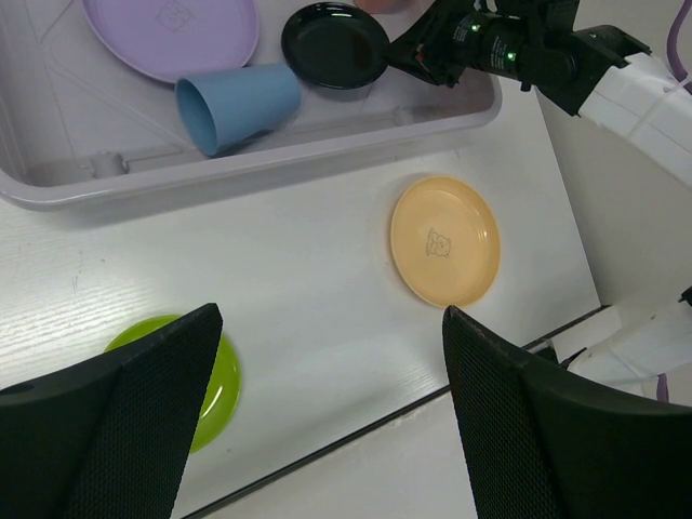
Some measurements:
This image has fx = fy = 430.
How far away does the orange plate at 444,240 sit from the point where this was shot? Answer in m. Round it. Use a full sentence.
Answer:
The scene depth at the orange plate at 444,240 is 0.65 m.
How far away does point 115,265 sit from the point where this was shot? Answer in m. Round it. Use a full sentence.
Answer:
The scene depth at point 115,265 is 0.46 m.
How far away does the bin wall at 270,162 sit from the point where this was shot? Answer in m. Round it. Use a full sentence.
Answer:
The scene depth at the bin wall at 270,162 is 0.43 m.
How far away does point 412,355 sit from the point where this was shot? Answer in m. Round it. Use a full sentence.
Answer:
The scene depth at point 412,355 is 0.60 m.
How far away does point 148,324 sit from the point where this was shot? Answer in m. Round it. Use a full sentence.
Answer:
The scene depth at point 148,324 is 0.46 m.
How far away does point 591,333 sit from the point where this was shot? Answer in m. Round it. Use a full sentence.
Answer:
The scene depth at point 591,333 is 0.76 m.
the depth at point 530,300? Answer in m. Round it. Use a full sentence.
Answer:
The image puts point 530,300 at a depth of 0.71 m.
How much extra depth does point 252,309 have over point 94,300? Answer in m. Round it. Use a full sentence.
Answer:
With point 94,300 set to zero depth, point 252,309 sits at 0.07 m.
